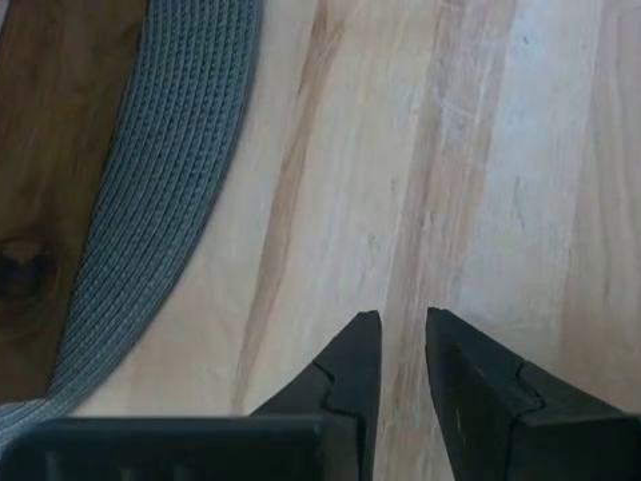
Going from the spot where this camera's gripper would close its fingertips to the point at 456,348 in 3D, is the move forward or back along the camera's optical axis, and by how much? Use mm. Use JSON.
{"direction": "back", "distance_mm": 28}

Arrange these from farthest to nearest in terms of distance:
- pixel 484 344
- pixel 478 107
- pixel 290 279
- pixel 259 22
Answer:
pixel 259 22
pixel 290 279
pixel 478 107
pixel 484 344

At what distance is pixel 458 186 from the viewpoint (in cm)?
12.2

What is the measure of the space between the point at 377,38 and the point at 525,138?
0.062m

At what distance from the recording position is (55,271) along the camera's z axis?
0.606 feet

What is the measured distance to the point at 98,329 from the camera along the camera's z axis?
18.0cm

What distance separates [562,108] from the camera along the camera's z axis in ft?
0.368

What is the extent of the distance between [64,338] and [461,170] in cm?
17.2

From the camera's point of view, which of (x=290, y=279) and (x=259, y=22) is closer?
(x=290, y=279)

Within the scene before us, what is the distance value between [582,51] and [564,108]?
0.017m

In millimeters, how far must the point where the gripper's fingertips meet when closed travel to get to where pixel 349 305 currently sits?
26

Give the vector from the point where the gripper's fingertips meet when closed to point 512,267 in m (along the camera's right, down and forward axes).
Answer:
(0.031, -0.013, 0.003)

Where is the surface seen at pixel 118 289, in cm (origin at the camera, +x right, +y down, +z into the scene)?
(-8.0, 2.0, 18.0)

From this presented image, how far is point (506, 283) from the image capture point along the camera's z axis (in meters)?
0.111

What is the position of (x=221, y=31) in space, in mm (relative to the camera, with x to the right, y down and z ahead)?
(-40, -85, 180)

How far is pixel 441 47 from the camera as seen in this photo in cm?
13.3

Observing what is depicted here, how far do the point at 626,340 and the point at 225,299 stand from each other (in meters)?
0.121

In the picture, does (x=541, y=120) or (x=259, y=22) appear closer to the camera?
(x=541, y=120)

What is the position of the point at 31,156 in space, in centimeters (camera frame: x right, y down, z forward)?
(-11.0, -3.2, 17.4)

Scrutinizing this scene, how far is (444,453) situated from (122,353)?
12.5 cm

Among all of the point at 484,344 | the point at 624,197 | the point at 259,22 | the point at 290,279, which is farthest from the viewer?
the point at 259,22

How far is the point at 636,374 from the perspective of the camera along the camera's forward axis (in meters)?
0.093

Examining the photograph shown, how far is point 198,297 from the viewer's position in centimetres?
16.1

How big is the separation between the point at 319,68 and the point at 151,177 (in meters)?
0.082

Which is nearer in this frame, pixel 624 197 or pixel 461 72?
pixel 624 197

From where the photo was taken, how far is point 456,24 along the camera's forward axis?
13.2 cm

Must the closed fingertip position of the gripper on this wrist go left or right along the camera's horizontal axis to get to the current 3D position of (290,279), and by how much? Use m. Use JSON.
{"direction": "left", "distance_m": 0.029}
